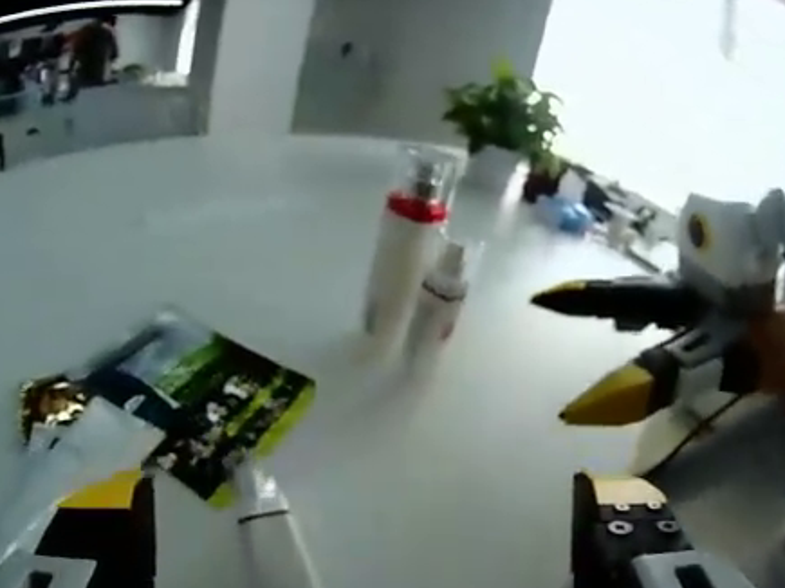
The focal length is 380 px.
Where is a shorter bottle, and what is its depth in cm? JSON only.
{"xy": [444, 287], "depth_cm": 25.0}
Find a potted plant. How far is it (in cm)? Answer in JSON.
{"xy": [507, 119], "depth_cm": 83.3}
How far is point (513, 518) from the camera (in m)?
0.205
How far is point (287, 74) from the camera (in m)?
2.433
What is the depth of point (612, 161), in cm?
174.1
